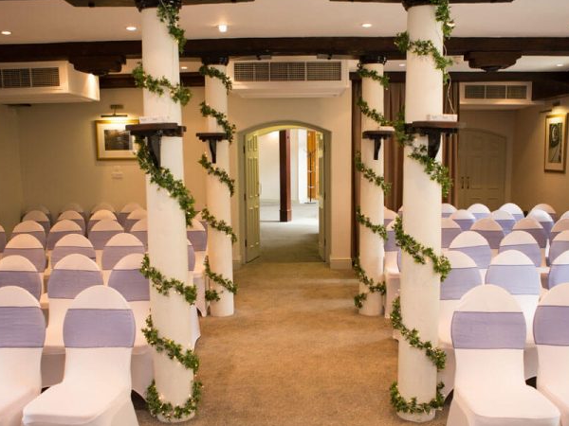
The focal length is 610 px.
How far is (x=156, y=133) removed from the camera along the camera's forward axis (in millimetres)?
4490

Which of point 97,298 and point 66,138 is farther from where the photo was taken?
point 66,138

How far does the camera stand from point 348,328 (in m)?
6.97

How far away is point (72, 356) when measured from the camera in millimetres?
4099

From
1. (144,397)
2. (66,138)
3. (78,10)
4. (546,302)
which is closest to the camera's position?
(546,302)

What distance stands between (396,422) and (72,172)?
29.0ft

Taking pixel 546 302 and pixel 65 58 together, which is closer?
pixel 546 302

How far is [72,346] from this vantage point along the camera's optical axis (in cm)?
411

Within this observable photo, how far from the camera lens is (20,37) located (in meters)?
7.39

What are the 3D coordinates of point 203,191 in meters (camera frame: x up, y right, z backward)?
(0.40, -1.54, -11.58)

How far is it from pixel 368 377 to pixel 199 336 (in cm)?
212

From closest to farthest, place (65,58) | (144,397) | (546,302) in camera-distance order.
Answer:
(546,302)
(144,397)
(65,58)

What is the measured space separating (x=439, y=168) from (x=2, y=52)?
6.09 m

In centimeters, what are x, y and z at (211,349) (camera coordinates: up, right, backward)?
(-144, -76, -634)

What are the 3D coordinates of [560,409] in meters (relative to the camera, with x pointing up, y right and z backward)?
(-1.19, 1.67, -3.62)

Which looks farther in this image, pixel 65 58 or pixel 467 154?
pixel 467 154

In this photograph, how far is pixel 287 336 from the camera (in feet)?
22.1

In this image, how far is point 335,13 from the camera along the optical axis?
6329 millimetres

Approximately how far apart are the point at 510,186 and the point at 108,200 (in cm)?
867

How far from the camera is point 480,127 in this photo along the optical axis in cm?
1347

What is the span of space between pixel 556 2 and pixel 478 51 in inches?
75.9

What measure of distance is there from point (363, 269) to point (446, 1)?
3.91 m

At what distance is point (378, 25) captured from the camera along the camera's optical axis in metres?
6.90
